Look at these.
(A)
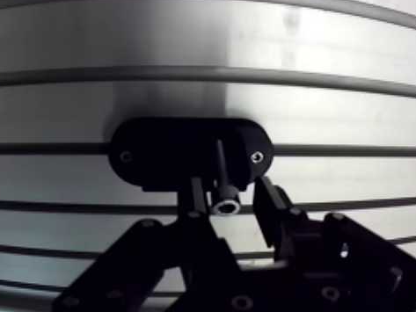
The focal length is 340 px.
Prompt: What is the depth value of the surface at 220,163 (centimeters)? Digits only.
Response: 19.2

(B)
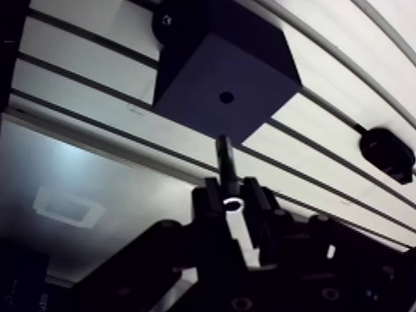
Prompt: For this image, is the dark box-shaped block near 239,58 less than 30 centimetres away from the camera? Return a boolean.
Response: True

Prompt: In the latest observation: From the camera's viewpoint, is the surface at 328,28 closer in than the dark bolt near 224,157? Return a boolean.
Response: False

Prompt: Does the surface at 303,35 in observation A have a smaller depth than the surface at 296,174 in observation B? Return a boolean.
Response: True

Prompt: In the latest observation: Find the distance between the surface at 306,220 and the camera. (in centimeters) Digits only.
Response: 50.4

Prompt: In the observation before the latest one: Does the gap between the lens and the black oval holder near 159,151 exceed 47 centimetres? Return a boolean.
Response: False

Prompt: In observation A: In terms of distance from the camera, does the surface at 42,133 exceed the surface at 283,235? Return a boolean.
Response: True

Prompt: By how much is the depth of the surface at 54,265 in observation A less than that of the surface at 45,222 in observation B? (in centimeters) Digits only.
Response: 23.7

